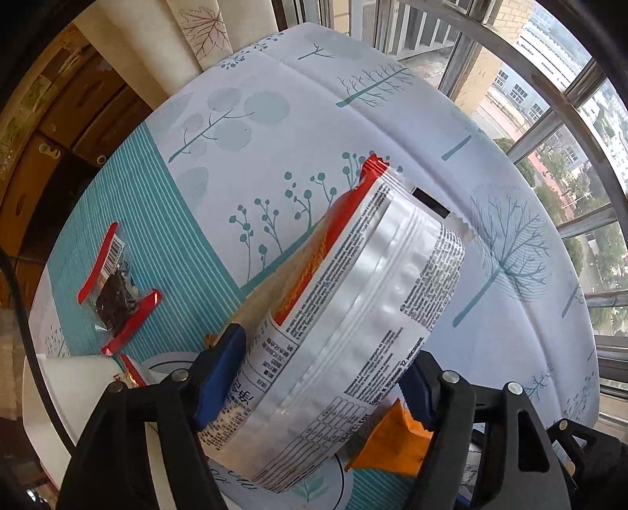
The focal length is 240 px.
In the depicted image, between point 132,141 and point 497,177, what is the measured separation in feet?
1.091

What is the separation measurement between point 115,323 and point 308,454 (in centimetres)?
15.3

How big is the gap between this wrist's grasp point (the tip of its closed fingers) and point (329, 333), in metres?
0.053

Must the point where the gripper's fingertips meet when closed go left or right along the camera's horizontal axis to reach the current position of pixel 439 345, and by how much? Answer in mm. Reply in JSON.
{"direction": "right", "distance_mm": 77}

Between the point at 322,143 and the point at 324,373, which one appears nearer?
the point at 324,373

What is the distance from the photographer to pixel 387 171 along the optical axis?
100mm

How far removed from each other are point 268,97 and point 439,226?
166 mm

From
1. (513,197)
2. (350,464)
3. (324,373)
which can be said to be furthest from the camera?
(513,197)

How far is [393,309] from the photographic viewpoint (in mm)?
79

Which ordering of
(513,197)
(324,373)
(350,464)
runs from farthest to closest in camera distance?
(513,197) > (350,464) > (324,373)

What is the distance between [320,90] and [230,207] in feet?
0.387

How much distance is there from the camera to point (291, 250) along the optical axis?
14.2 cm

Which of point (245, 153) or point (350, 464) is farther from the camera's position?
point (245, 153)

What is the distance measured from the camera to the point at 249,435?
79mm

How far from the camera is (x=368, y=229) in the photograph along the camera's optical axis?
82 mm

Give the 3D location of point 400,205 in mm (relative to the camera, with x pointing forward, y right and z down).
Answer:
(83, 32, -22)

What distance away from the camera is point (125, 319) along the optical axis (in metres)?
0.129

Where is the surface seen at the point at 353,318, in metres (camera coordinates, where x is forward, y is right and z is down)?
(0.079, 0.014, 0.018)

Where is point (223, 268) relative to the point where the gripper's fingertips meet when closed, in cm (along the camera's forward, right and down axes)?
(1.4, -5.5, -3.3)

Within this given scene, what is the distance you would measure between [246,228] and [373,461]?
6.29 inches

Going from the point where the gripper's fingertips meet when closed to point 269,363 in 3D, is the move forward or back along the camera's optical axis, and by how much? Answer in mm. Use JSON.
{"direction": "back", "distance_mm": 50}

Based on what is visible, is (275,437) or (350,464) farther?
(350,464)

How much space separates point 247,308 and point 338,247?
2.82 inches

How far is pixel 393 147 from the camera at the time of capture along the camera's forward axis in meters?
0.145

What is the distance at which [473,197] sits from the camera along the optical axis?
0.136 meters

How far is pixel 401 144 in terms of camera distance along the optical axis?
5.69 inches

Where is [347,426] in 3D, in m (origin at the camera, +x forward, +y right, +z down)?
(0.080, 0.014, 0.064)
